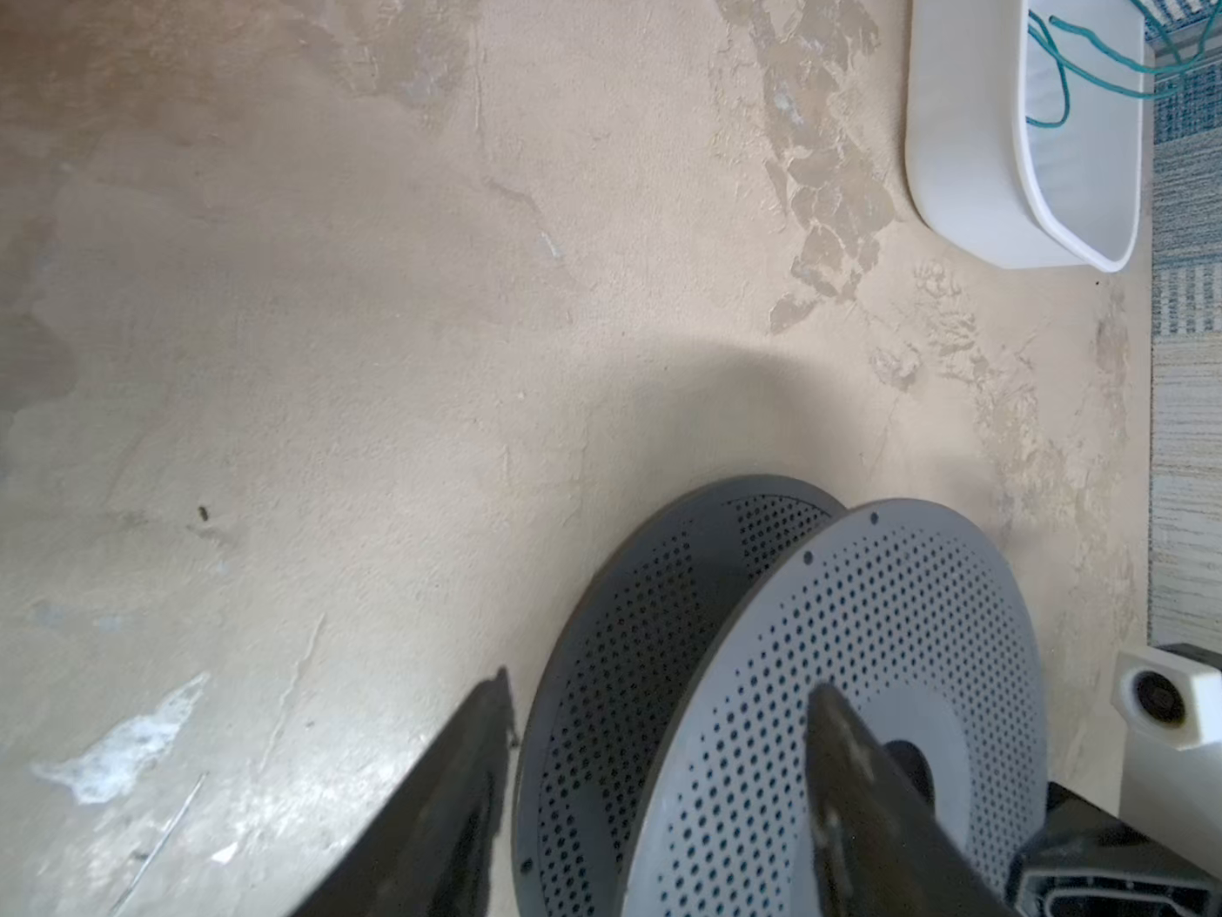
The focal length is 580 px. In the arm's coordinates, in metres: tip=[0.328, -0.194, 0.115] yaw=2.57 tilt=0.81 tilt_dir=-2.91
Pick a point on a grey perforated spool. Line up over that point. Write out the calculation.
Grey perforated spool: pixel (665, 592)
Spot straight below the gripper: (451, 592)
Gap right in the picture ≈ 0.076 m
Gap up in the picture ≈ -0.011 m
Picture right, in the arm's axes = (cos(yaw), sin(yaw)) = (cos(2.57), sin(2.57)) = (-0.841, 0.541)
Picture up, in the arm's axes = (-sin(yaw), cos(yaw)) = (-0.541, -0.841)
Move = gap right * picture right + gap up * picture up = 0.076 * (-0.841, 0.541) + (-0.011) * (-0.541, -0.841) = (-0.058, 0.050) m
Target = tip + move = (0.328, -0.194) + (-0.058, 0.050) = (0.270, -0.144) m
Distance to move = sqrt((-0.058)^2 + 0.050^2) = 0.077 m
Lined up before moving (within 0.02 m)? 0.077 >= 0.02, so no
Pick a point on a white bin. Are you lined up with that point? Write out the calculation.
White bin: pixel (1030, 193)
Spot straight below the gripper: (451, 592)
Gap right in the picture ≈ 0.231 m
Gap up in the picture ≈ 0.145 m
Picture right, in the arm's axes = (cos(yaw), sin(yaw)) = (cos(2.57), sin(2.57)) = (-0.841, 0.541)
Picture up, in the arm's axes = (-sin(yaw), cos(yaw)) = (-0.541, -0.841)
Move = gap right * picture right + gap up * picture up = 0.231 * (-0.841, 0.541) + 0.145 * (-0.541, -0.841) = (-0.273, 0.003) m
Target = tip + move = (0.328, -0.194) + (-0.273, 0.003) = (0.055, -0.191) m
Distance to move = sqrt((-0.273)^2 + 0.003^2) = 0.273 m
Lined up (within 0.02 m)? 0.273 >= 0.02, so no
